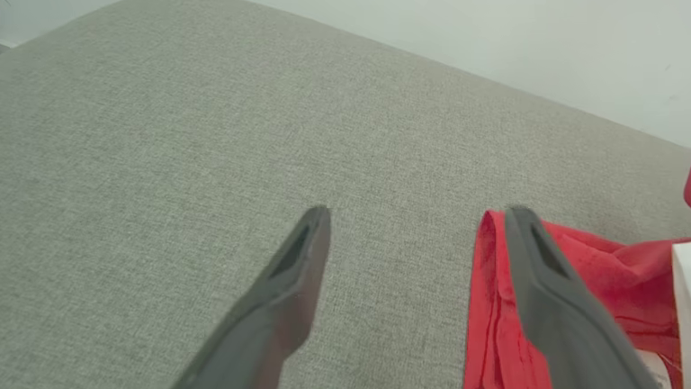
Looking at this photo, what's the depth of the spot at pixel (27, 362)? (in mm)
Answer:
174 millimeters
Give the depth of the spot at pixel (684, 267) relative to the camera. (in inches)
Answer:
5.7 inches
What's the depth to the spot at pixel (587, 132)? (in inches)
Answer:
14.4 inches
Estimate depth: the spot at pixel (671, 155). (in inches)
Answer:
14.7 inches
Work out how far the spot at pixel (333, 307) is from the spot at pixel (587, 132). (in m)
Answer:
0.294 meters
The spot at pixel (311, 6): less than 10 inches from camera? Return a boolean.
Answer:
False
